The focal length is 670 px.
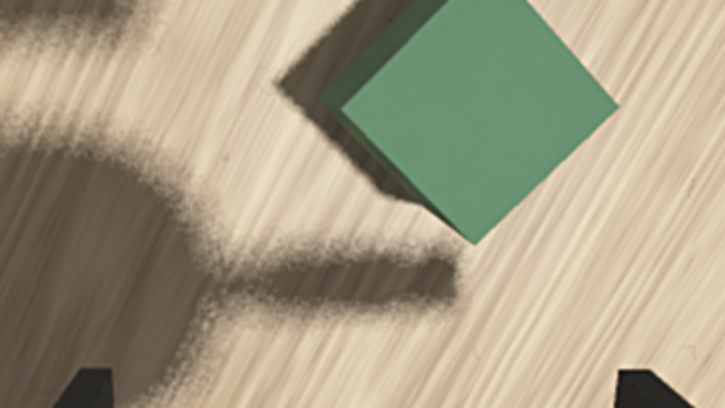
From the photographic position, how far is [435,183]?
14.0cm

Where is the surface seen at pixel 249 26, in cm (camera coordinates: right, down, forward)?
(-2.8, -4.4, 16.5)

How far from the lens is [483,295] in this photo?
191mm

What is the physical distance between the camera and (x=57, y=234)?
6.54 inches

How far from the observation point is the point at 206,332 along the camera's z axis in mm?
179

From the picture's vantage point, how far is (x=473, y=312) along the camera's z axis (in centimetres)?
19.2

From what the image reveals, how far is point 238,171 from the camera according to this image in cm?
17.2

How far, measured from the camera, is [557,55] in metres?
0.139

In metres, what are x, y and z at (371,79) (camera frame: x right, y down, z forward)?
(0.002, -0.024, 0.133)

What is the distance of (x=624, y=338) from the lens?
202 millimetres
